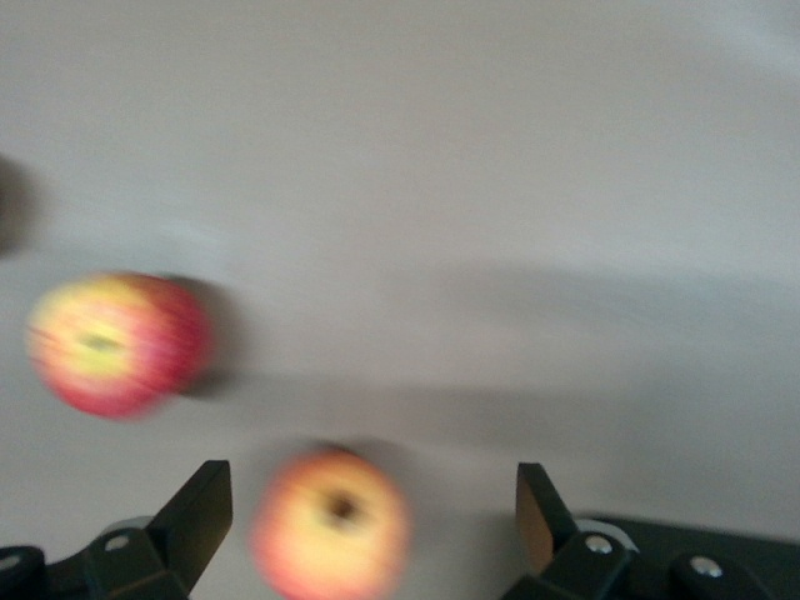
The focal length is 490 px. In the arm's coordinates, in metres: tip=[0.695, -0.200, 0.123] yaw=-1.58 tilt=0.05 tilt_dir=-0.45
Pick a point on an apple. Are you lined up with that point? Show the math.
Apple: pixel (331, 528)
Spot straight below the gripper: (382, 402)
Error right in the image: about -0.023 m
Error up in the image: about -0.042 m
Image right, in the arm's axes = (cos(yaw), sin(yaw)) = (cos(-1.58), sin(-1.58)) = (-0.009, -1.000)
Image up, in the arm's axes = (-sin(yaw), cos(yaw)) = (1.000, -0.009)
Move = error right * image right + error up * image up = -0.023 * (-0.009, -1.000) + (-0.042) * (1.000, -0.009) = (-0.042, 0.023) m
Target = tip + move = (0.695, -0.200) + (-0.042, 0.023) = (0.653, -0.177) m
Distance to move = sqrt((-0.042)^2 + 0.023^2) = 0.048 m
Lined up (within 0.02 m)? 0.048 >= 0.02, so no
